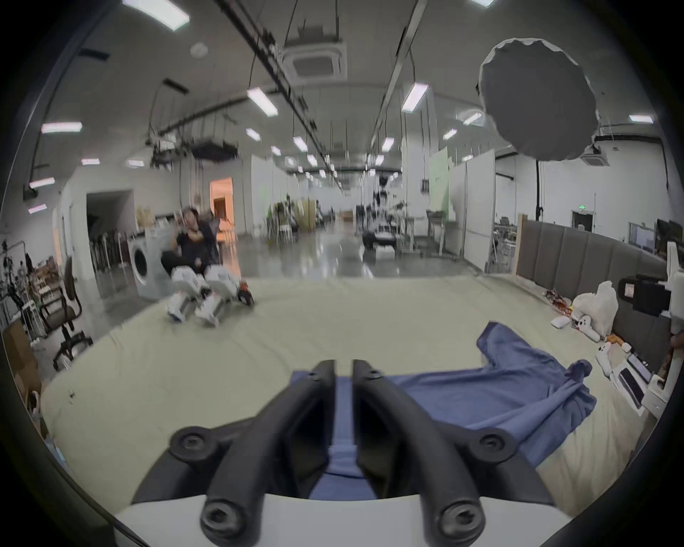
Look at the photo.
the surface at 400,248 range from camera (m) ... 4.08
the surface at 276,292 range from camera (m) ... 0.87
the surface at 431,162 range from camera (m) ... 3.85
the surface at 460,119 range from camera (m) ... 4.65
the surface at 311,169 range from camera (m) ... 6.70
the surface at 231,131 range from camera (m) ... 5.05
